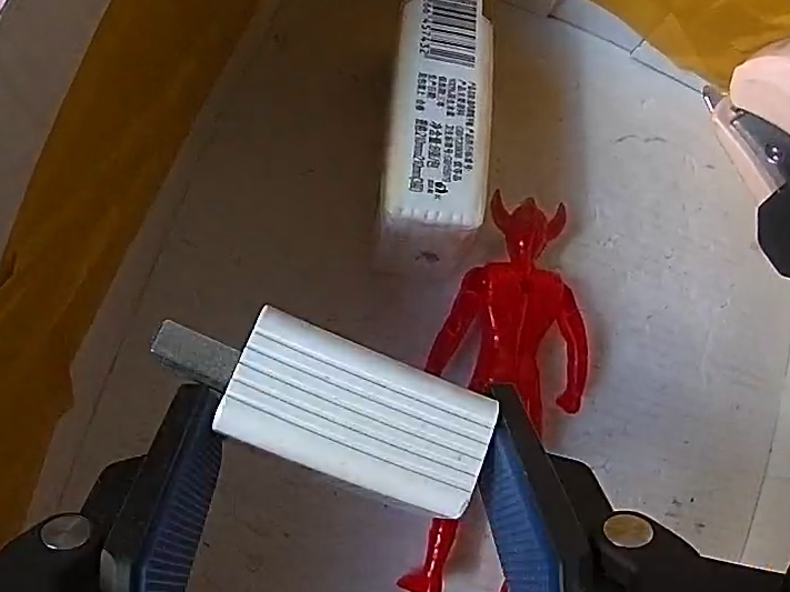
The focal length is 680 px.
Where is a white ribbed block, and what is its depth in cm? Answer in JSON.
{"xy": [311, 395], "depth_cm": 10.2}
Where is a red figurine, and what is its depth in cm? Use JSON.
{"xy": [515, 301], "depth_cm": 18.8}
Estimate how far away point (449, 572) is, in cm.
17.8
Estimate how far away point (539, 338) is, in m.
0.189
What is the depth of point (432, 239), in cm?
16.5
